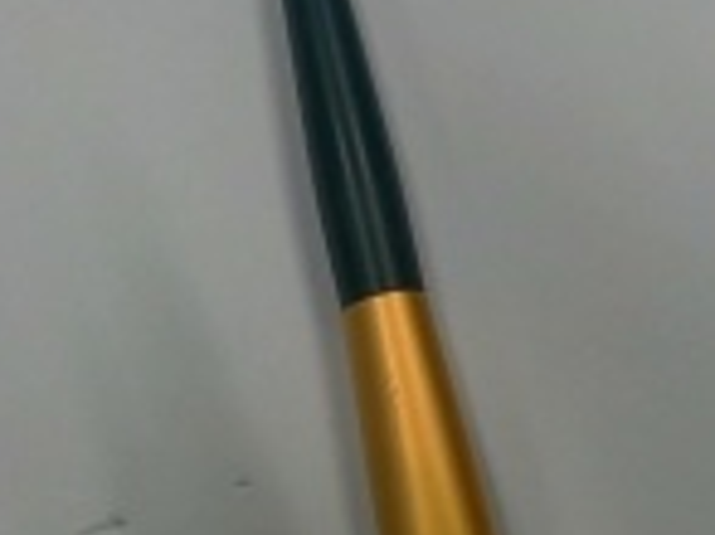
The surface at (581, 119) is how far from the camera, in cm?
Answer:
17 centimetres
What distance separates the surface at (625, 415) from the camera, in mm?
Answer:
157 millimetres
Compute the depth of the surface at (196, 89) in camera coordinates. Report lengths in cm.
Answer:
17 centimetres
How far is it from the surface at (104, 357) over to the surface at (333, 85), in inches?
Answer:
2 inches
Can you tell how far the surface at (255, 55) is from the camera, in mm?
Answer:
171 millimetres
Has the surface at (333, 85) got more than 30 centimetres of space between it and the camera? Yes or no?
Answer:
no
